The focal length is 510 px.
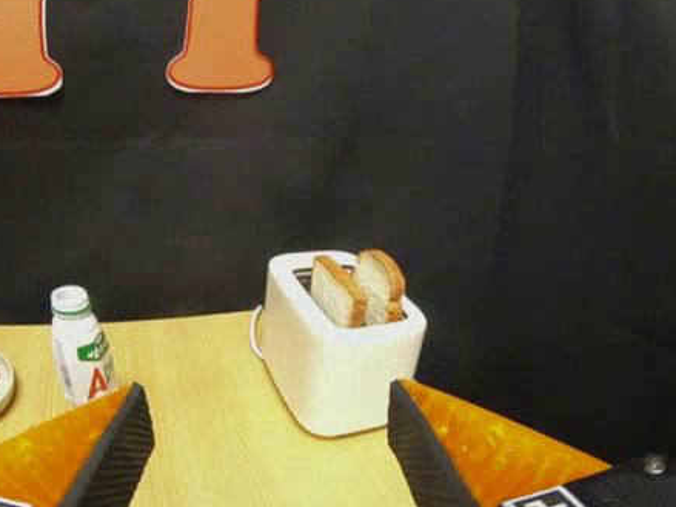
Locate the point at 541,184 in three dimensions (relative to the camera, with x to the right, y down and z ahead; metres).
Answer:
(0.361, -0.124, 0.812)

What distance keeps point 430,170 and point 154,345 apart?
0.563m

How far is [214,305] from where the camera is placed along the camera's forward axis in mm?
829

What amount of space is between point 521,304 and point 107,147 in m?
0.774

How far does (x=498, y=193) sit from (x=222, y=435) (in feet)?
2.314

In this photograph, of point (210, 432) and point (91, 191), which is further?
point (91, 191)

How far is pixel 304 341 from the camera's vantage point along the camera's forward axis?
44.3 cm

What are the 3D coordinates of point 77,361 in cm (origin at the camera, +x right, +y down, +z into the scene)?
(-24.2, 12.8, 41.9)

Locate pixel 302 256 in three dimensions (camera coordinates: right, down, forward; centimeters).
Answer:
(-4.0, 0.4, 56.6)

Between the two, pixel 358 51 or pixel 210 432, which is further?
pixel 358 51

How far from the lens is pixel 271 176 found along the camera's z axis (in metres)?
0.766

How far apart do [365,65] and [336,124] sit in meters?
0.119

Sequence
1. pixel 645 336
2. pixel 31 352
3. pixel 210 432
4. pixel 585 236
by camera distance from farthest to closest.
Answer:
pixel 585 236 → pixel 645 336 → pixel 31 352 → pixel 210 432

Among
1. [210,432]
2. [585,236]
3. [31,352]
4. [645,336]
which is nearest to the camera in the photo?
[210,432]

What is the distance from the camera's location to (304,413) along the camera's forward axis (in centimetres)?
46.4

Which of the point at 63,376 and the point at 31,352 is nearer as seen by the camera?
the point at 63,376

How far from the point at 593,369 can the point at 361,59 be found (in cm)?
70.6

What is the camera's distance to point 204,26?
2.049 ft

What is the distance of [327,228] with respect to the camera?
0.845 metres

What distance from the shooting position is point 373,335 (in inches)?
16.70

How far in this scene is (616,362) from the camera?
2.313 ft

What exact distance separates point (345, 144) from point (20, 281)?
595 mm

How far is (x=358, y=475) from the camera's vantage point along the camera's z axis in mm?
446
